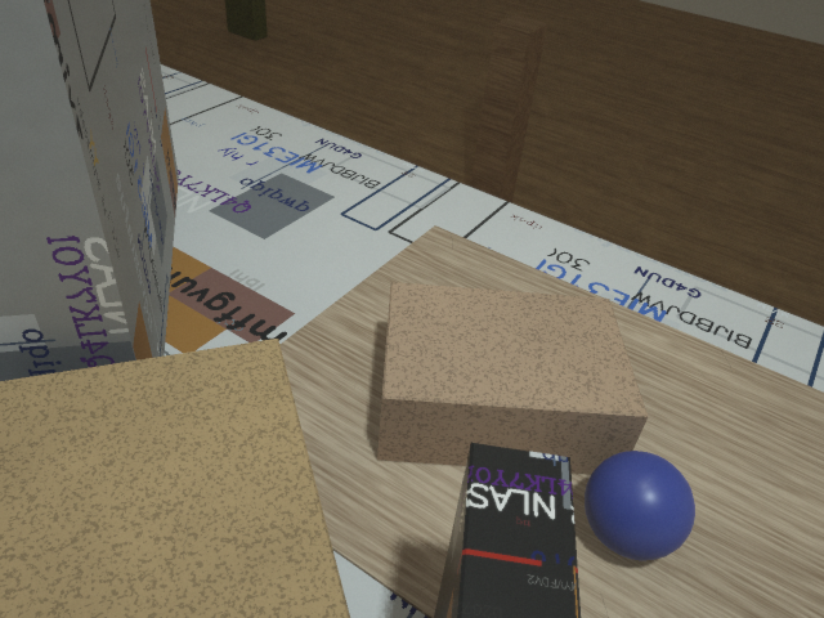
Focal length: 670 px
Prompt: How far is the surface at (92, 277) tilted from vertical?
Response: 0°

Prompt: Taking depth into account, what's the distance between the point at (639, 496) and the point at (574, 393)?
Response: 47 millimetres

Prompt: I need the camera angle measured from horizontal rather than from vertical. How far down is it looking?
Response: 40°

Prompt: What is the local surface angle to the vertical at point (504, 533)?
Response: 90°

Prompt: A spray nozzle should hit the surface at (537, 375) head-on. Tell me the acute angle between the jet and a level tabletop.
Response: 90°

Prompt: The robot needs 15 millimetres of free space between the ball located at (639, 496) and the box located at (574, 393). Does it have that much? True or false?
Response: false

